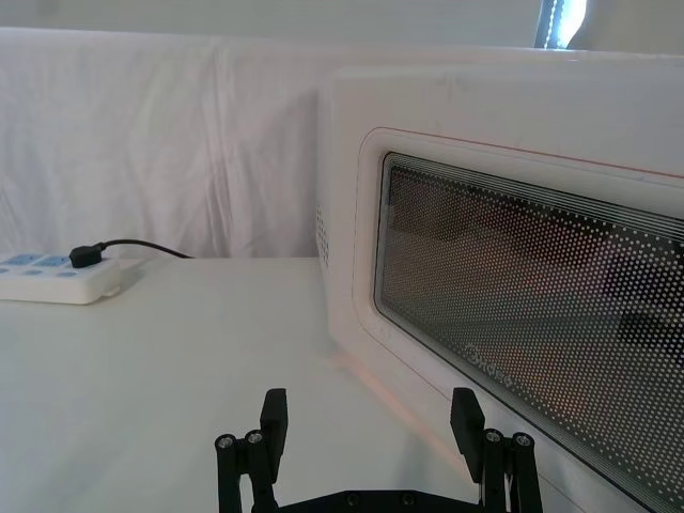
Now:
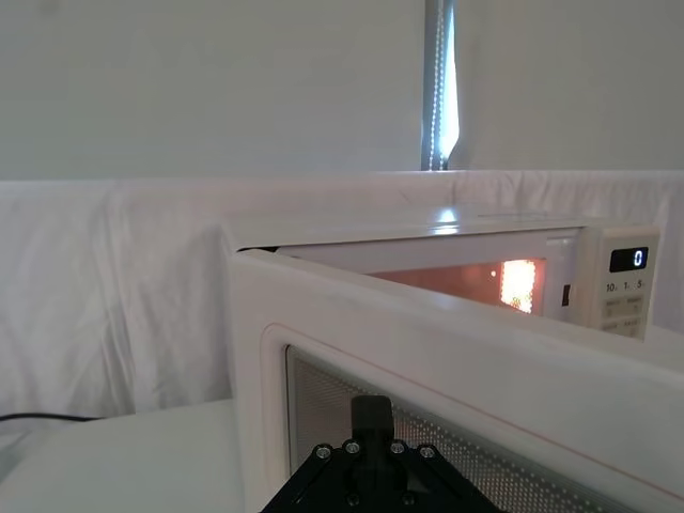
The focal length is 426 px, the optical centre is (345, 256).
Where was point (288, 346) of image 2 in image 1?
[386, 155]
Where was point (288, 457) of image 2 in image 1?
[373, 266]
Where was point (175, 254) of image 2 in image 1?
[274, 116]
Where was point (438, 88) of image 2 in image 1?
out of view
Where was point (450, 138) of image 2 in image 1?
[573, 20]
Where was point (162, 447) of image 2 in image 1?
[255, 282]
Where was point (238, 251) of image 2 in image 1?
[341, 72]
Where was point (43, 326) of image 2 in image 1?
[158, 173]
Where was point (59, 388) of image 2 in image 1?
[170, 230]
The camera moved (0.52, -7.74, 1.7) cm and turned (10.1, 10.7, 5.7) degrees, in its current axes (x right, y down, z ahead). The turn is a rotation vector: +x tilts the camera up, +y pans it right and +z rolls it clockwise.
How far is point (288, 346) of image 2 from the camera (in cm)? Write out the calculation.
Match in image 1: (386, 155)
Lens distortion: small
Corrected for the turn = (386, 155) rotated by (-10.1, -10.7, -5.7) degrees = (300, 232)
Parallax in y = 232 − 346 = -114 px
Pixels from centre = 232 − 256 = -24 px
Depth = (focal length × move down − pixels from centre × move ahead) ÷ parallax = (426 × (-7.74) − (-24) × 1.7) ÷ (-114) = (-3297.24 − (-40.8)) ÷ (-114) = -3256.44 ÷ (-114) = 28.6 cm
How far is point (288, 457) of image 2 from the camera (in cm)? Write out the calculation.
Match in image 1: (373, 266)
Lens distortion: small
Corrected for the turn = (373, 266) rotated by (-10.1, -10.7, -5.7) degrees = (298, 344)
Parallax in y = 344 − 457 = -113 px
Pixels from centre = 344 − 256 = 88 px
Depth = (focal length × move down − pixels from centre × move ahead) ÷ parallax = (426 × (-7.74) − 88 × 1.7) ÷ (-113) = (-3297.24 − 149.6) ÷ (-113) = -3446.84 ÷ (-113) = 30.5 cm
